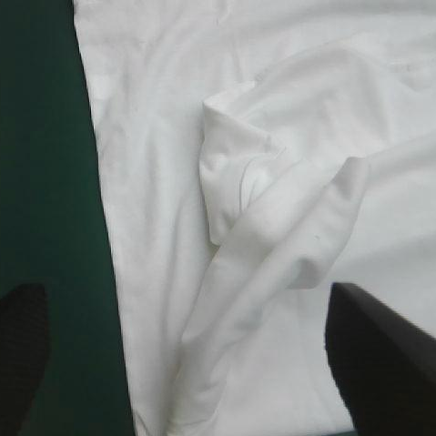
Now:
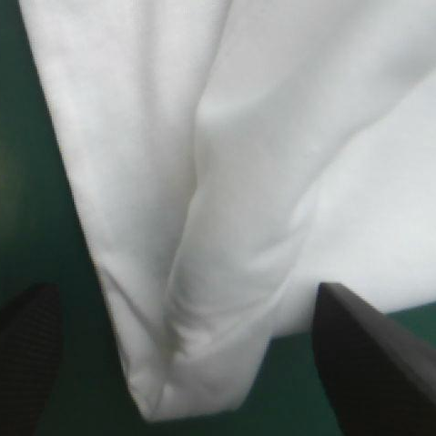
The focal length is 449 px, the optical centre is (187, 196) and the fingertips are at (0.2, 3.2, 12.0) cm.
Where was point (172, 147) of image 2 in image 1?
[171, 353]
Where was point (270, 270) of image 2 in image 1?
[207, 403]
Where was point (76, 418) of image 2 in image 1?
out of view
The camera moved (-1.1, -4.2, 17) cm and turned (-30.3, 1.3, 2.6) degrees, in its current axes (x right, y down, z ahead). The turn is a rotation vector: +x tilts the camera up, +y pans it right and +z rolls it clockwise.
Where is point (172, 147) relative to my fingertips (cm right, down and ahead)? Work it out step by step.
In image 1: (171, 353)
Lens distortion: small
Corrected for the turn = (171, 353) rotated by (30.3, -1.3, -2.6) degrees = (163, 109)
Parallax in y = 109 − 147 = -38 px
Pixels from centre = 109 − 196 = -87 px
Depth = (focal length × move down − pixels from centre × move ahead) ÷ parallax = (449 × (-4.2) − (-87) × 17) ÷ (-38) = (-1885.8 − (-1479)) ÷ (-38) = -406.8 ÷ (-38) = 10.7 cm
Right of the camera = (x − centre x) × depth ÷ focal length = (172 − 187) × 10.7 ÷ 449 = -0.4 cm
Down from the camera = (y − centre y) × depth ÷ focal length = (147 − 196) × 10.7 ÷ 449 = -1.2 cm
From the fingertips = (right, down, depth) − fingertips = (-0.4, -1.2, 10.7) − (0.2, 3.2, 12.0) = (-0.6, -4.4, -1.3) cm
Between the fingers? no
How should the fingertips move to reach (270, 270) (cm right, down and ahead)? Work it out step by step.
In image 1: (207, 403)
Lens distortion: small
Corrected for the turn = (207, 403) rotated by (30.3, -1.3, -2.6) degrees = (199, 152)
Parallax in y = 152 − 270 = -118 px
Pixels from centre = 152 − 196 = -44 px
Depth = (focal length × move down − pixels from centre × move ahead) ÷ parallax = (449 × (-4.2) − (-44) × 17) ÷ (-118) = (-1885.8 − (-748)) ÷ (-118) = -1137.8 ÷ (-118) = 9.6 cm
Right of the camera = (x − centre x) × depth ÷ focal length = (270 − 187) × 9.6 ÷ 449 = 1.8 cm
Down from the camera = (y − centre y) × depth ÷ focal length = (270 − 196) × 9.6 ÷ 449 = 1.6 cm
From the fingertips = (right, down, depth) − fingertips = (1.8, 1.6, 9.6) − (0.2, 3.2, 12.0) = (1.6, -1.6, -2.4) cm
Between the fingers? no
